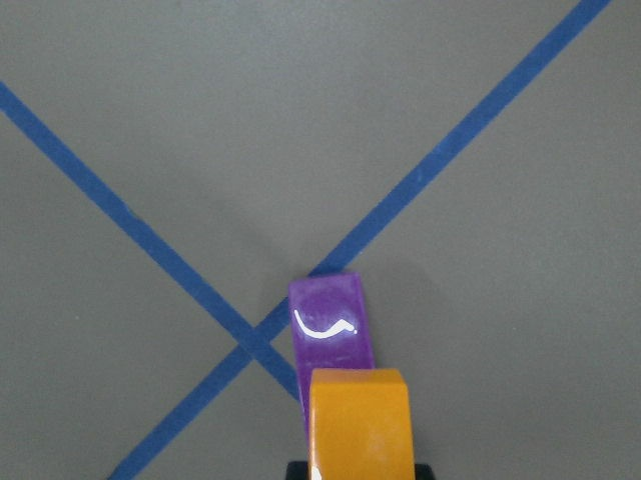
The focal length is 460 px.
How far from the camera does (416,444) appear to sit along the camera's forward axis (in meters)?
0.21

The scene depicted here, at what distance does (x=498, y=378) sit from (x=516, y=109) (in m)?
0.12

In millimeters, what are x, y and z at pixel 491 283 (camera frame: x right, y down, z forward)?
(78, 21, 214)

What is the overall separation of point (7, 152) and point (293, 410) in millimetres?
186

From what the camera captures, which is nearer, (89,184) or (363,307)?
(363,307)

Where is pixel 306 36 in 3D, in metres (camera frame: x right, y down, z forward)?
(-0.007, -0.095, 0.217)

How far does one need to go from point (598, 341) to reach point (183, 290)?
19.4cm

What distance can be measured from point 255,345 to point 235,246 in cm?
4.8

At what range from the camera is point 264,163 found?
218mm

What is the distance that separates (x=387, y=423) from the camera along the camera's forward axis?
0.478ft

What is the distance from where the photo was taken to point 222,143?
21.9 cm

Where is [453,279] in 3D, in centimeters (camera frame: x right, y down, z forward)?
(6.1, 1.9, 21.5)

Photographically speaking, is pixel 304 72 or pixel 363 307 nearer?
pixel 363 307

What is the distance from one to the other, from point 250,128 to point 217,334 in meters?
0.10

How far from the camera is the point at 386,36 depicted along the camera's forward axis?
0.708 feet

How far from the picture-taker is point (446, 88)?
0.704 feet

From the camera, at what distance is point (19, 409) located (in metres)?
0.22

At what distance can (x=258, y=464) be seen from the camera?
0.22 m

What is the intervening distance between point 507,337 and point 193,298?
147 mm

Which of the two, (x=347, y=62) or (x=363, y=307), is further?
(x=347, y=62)

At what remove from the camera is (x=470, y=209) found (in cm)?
21.4
